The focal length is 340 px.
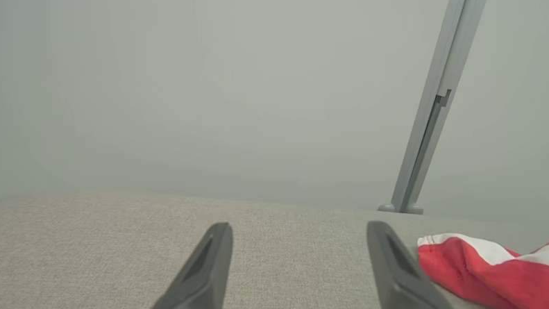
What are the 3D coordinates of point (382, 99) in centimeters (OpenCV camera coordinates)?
(21.4, -10.8, 68.4)

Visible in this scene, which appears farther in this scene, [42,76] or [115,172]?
[115,172]

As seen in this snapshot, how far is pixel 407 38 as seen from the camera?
640 millimetres

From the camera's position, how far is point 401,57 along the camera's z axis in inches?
25.73

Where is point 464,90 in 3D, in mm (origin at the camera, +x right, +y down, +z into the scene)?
(387, -131, 682)

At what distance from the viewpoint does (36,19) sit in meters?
0.640

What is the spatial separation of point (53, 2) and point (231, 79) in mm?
321

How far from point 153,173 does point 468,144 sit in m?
0.679

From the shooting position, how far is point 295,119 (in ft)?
2.299

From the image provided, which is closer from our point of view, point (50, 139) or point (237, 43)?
point (237, 43)

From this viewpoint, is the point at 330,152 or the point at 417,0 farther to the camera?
the point at 330,152

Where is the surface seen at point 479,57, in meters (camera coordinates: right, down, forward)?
(0.403, -0.192, 0.657)

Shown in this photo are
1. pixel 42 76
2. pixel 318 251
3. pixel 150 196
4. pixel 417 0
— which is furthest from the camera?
pixel 42 76

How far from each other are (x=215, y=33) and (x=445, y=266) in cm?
53.6

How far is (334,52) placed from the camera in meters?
0.652

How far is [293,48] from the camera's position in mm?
652

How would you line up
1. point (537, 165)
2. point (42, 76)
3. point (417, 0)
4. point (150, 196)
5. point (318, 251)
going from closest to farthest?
1. point (318, 251)
2. point (150, 196)
3. point (417, 0)
4. point (42, 76)
5. point (537, 165)

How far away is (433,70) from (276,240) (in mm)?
502

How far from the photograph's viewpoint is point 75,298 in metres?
0.268

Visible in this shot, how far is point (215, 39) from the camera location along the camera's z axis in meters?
0.650

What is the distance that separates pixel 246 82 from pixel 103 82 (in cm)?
26.4

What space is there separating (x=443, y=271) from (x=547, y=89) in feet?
1.978

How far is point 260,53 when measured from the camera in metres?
0.656
